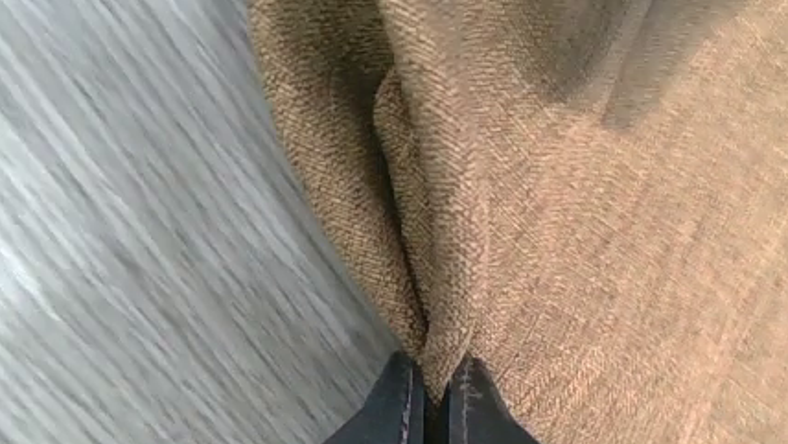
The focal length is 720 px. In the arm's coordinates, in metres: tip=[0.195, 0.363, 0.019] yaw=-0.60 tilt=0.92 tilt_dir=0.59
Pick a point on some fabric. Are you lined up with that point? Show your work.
Fabric: at (720, 207)
Where the gripper would land if lowered vertically: (430, 373)
Error right in the image ≈ 0.081 m
Error up in the image ≈ 0.038 m
Image right, in the arm's axes = (cos(yaw), sin(yaw)) = (cos(-0.60), sin(-0.60)) = (0.825, -0.565)
Image up, in the arm's axes = (-sin(yaw), cos(yaw)) = (0.565, 0.825)
Move = error right × image right + error up × image up = 0.081 × (0.825, -0.565) + 0.038 × (0.565, 0.825) = (0.088, -0.014) m
Target = tip + move = (0.195, 0.363) + (0.088, -0.014) = (0.283, 0.349) m
Distance to move = √(0.088² + (-0.014)²) = 0.089 m
Lined up (within 0.02 m)? 0.089 ≥ 0.02, so no
